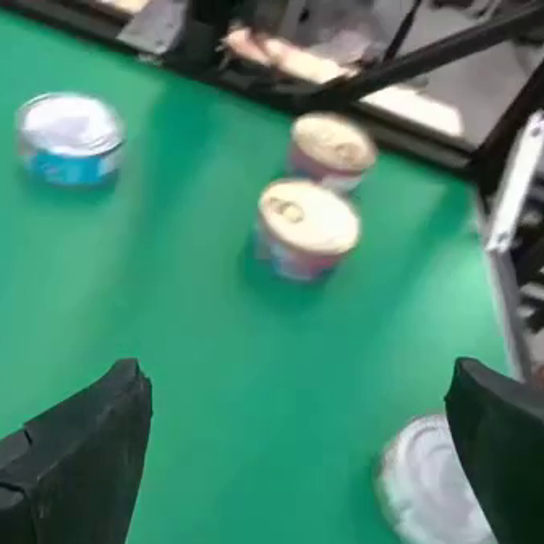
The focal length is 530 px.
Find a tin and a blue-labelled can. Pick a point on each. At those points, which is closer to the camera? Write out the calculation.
Tin: at (332, 154), depth ~ 50.1 cm
Blue-labelled can: at (70, 127), depth ~ 41.8 cm
Compare the depths: 41.8 < 50.1
Closer: blue-labelled can
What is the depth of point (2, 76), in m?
0.495
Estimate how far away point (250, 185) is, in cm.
50.6
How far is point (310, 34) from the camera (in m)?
2.527
